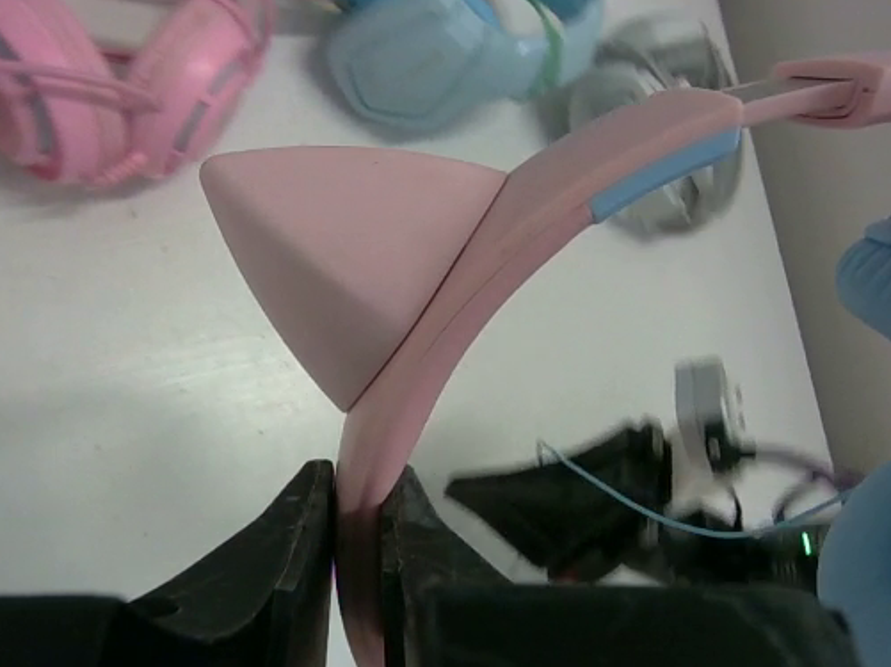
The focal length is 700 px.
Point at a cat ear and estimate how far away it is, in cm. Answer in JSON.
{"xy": [345, 237], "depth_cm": 12.6}
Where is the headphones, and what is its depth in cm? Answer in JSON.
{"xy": [420, 52], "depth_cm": 44.9}
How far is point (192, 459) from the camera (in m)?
0.435
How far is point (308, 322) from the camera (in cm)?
13.3
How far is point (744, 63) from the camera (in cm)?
82.4
